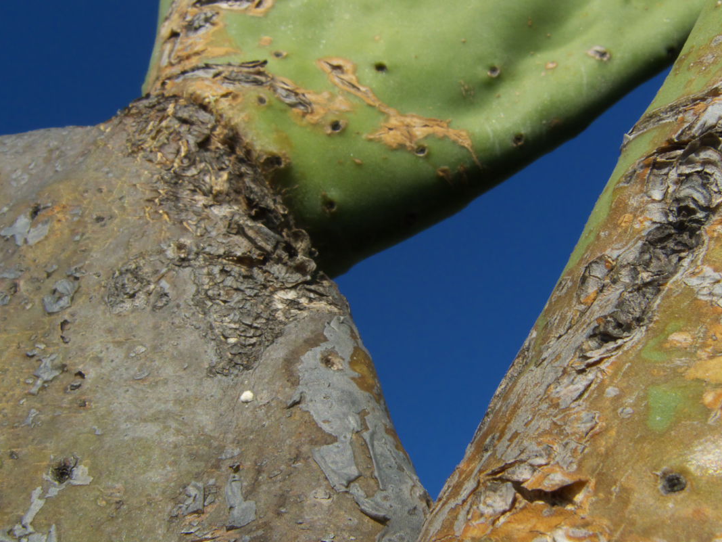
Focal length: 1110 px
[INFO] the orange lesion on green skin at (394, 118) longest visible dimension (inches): 2.3
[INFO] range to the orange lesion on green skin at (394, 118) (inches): 13.4
